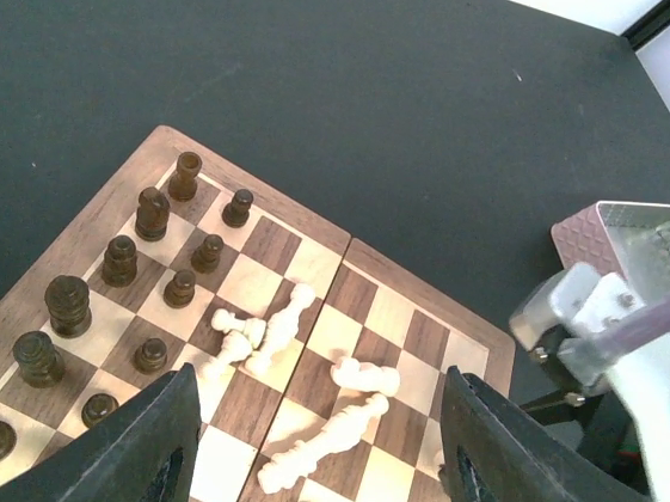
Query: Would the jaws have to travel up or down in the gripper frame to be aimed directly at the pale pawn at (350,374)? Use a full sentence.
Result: For pointing at the pale pawn at (350,374), the required vertical shift in the end effector's frame is down.
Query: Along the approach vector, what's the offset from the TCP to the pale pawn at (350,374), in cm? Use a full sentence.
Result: Along the tool axis, the pale pawn at (350,374) sits beyond the tool tip by 12.7cm.
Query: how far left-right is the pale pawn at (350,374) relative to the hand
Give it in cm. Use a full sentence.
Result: Measured sideways from the fingers, the position of the pale pawn at (350,374) is 1.5cm to the right.
